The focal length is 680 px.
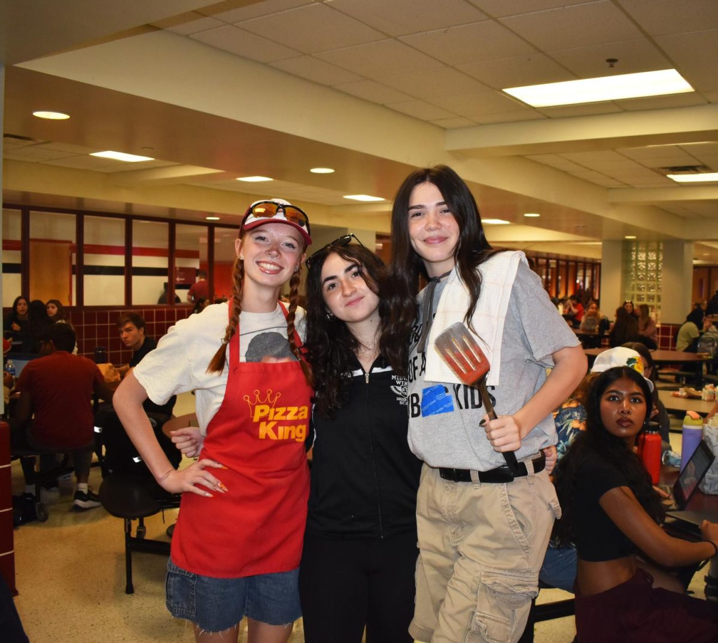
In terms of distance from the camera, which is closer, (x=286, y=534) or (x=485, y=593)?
(x=485, y=593)

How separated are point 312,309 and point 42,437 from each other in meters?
3.65

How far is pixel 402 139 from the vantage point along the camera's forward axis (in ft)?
20.5

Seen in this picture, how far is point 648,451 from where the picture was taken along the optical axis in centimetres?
302

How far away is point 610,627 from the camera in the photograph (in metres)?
2.17

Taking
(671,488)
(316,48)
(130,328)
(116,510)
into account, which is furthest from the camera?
(130,328)

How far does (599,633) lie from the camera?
2188mm

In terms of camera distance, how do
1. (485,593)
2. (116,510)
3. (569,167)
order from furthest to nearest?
(569,167) → (116,510) → (485,593)

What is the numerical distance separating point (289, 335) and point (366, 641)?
901 mm

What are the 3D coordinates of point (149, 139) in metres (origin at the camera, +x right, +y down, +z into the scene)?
(-1.65, -1.43, 5.38)

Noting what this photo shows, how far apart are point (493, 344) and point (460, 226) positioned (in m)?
0.34

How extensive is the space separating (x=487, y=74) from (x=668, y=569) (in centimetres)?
363

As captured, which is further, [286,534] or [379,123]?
[379,123]

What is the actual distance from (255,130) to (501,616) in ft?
13.5

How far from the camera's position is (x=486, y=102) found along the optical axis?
5.71m

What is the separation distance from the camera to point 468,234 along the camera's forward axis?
1766mm

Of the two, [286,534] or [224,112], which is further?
[224,112]

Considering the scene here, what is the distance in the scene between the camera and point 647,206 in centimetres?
1320

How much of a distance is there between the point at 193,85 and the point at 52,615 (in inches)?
124

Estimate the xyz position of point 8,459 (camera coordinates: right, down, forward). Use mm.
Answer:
(-1896, 745, 3678)

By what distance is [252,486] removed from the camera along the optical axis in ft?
6.13

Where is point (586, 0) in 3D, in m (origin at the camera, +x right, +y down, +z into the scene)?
(1.20, -1.69, 3.58)

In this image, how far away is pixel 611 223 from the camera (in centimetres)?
1237
